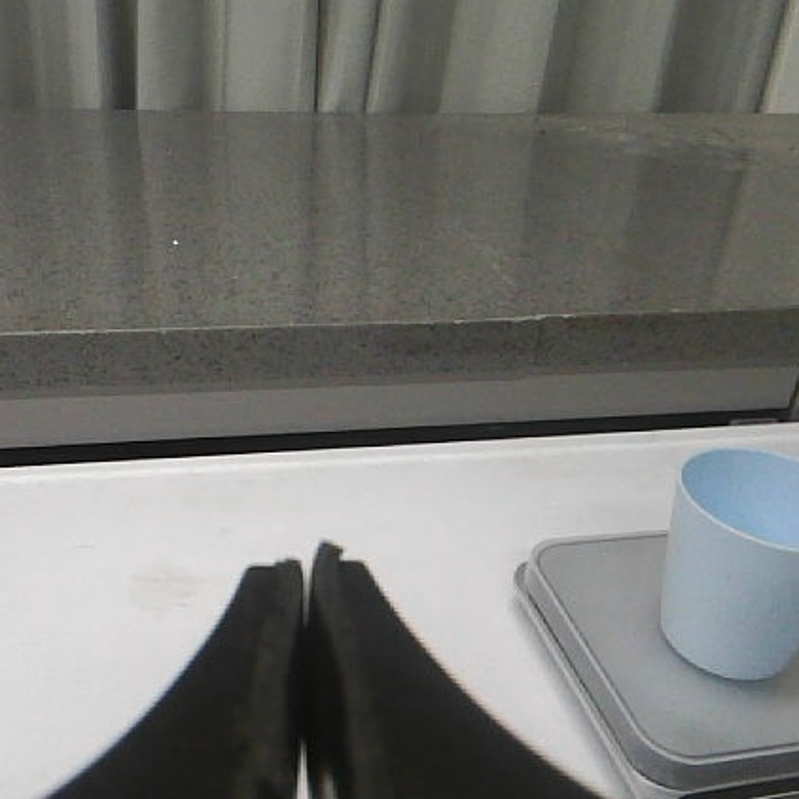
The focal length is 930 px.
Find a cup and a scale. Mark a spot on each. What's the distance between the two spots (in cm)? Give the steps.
Cup: at (743, 572), depth ≈ 38.4 cm
Scale: at (777, 773), depth ≈ 38.8 cm
Difference across the image ≈ 8.5 cm
Depth difference = 38.8 - 38.4 = 0.4 cm
Straight-line distance = √(difference across the image² + depth difference²) = √(8.5² + 0.4²) = 8.5 cm
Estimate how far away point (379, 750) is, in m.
0.075
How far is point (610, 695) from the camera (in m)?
0.412
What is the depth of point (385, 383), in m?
0.630
